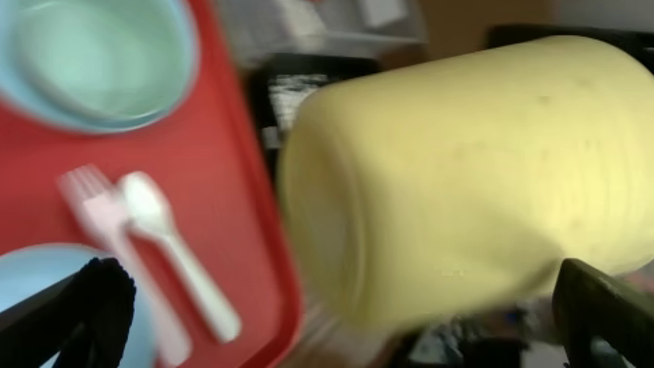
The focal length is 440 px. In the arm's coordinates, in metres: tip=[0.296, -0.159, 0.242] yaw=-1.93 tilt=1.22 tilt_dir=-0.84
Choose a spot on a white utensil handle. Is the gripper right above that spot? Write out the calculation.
White utensil handle: pixel (214, 306)
Where the gripper would land: (339, 280)
Error right in the image ≈ 0.152 m (as if seen from straight overhead; perspective puts the point's pixel left of the landing spot)
Error up in the image ≈ 0.030 m (as if seen from straight overhead; perspective puts the point's pixel below the landing spot)
Image right, in the arm's axes = (cos(yaw), sin(yaw)) = (cos(-1.93), sin(-1.93)) = (-0.352, -0.936)
Image up, in the arm's axes = (-sin(yaw), cos(yaw)) = (0.936, -0.352)
Move = error right * image right + error up * image up = 0.152 * (-0.352, -0.936) + 0.030 * (0.936, -0.352) = (-0.025, -0.153) m
Goal = tip + move = (0.296, -0.159) + (-0.025, -0.153) = (0.271, -0.312) m
Length of the move = sqrt((-0.025)^2 + (-0.153)^2) = 0.155 m
Lined up (within 0.02 m)? 0.155 >= 0.02, so no
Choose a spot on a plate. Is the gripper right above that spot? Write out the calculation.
Plate: pixel (6, 280)
Where the gripper would land: (339, 280)
Error right in the image ≈ 0.005 m (as if seen from straight overhead; perspective puts the point's pixel left of the landing spot)
Error up in the image ≈ 0.026 m
Image right, in the arm's axes = (cos(yaw), sin(yaw)) = (cos(-1.93), sin(-1.93)) = (-0.352, -0.936)
Image up, in the arm's axes = (-sin(yaw), cos(yaw)) = (0.936, -0.352)
Move = error right * image right + error up * image up = 0.005 * (-0.352, -0.936) + 0.026 * (0.936, -0.352) = (0.023, -0.014) m
Goal = tip + move = (0.296, -0.159) + (0.023, -0.014) = (0.319, -0.173) m
Length of the move = sqrt(0.023^2 + (-0.014)^2) = 0.027 m
Lined up (within 0.02 m)? 0.027 >= 0.02, so no
